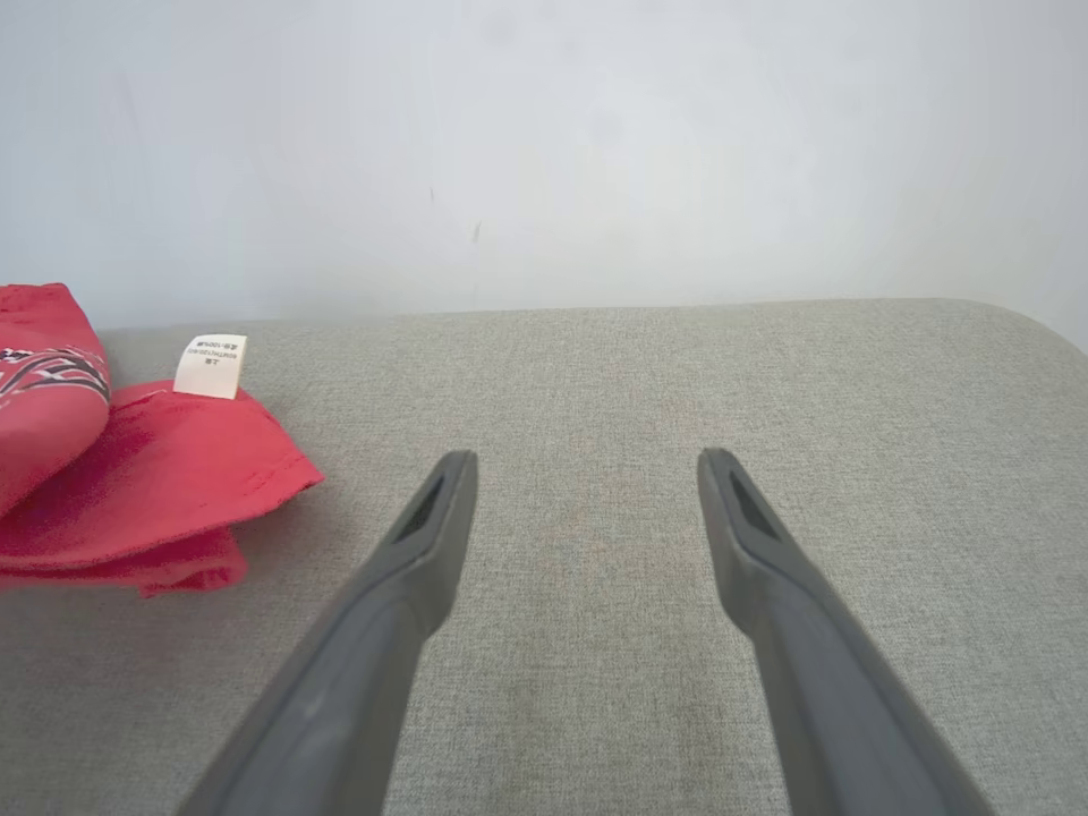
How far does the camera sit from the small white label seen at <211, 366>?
About 24.0 centimeters.

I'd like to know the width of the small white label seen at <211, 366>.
About 2.6 centimeters.

